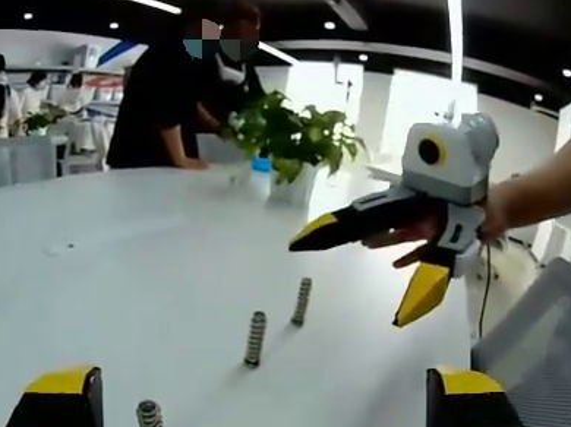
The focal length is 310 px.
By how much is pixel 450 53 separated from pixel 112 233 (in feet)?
14.317

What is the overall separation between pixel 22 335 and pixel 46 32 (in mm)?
5267

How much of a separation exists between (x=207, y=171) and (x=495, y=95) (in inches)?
176.55

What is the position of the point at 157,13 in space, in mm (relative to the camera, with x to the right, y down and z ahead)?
(-1952, -3310, 3946)

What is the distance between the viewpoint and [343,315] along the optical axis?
14.85 inches

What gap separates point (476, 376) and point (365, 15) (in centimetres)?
434.4

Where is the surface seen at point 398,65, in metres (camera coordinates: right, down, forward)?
(1.790, -2.303, 4.178)

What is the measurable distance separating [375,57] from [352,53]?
399 millimetres

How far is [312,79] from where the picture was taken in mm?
4856

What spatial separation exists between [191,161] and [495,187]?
1183 mm

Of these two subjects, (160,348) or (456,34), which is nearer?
(160,348)

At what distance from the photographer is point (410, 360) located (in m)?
0.302

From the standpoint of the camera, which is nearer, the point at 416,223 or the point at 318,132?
the point at 416,223

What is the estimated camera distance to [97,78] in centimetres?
364.1

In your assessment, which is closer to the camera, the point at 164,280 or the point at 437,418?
the point at 437,418

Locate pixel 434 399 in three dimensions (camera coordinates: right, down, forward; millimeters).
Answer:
(55, 64, 85)

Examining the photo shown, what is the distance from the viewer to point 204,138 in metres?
1.467

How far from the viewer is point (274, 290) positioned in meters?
0.413

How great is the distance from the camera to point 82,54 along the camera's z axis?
12.032 feet

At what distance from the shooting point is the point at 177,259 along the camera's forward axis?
448 mm

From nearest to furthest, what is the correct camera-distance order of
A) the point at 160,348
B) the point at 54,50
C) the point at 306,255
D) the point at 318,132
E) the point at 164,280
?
the point at 160,348 < the point at 164,280 < the point at 306,255 < the point at 318,132 < the point at 54,50

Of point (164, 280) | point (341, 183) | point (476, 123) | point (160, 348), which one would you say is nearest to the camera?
point (476, 123)

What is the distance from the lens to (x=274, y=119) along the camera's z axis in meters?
0.862
